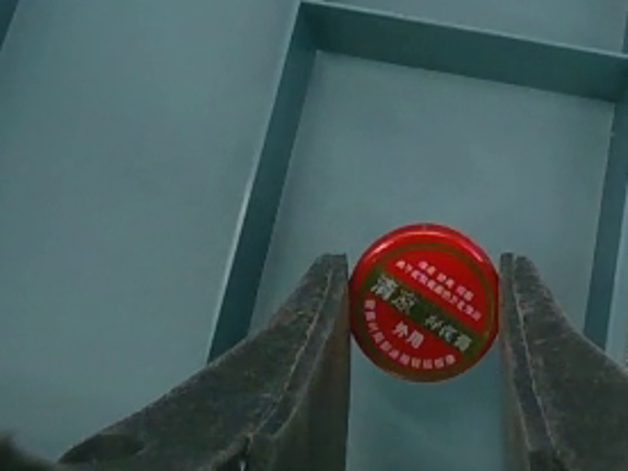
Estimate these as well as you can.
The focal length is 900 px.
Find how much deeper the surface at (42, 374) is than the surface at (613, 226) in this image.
Looks like 0.029 meters.
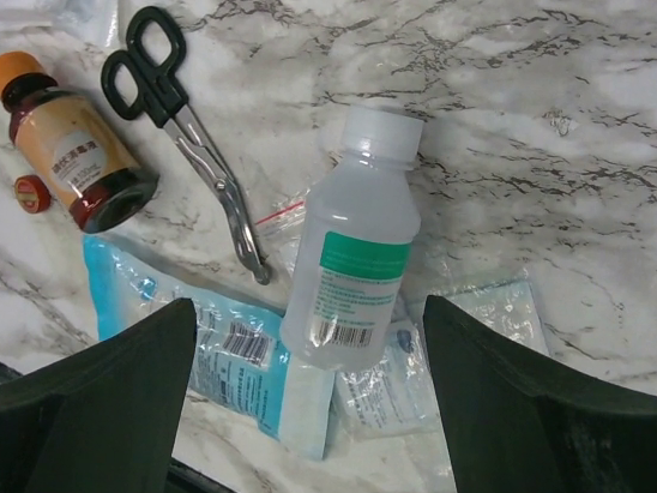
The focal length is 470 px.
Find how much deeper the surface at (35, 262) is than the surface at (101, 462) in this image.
Looks like 0.260 meters.
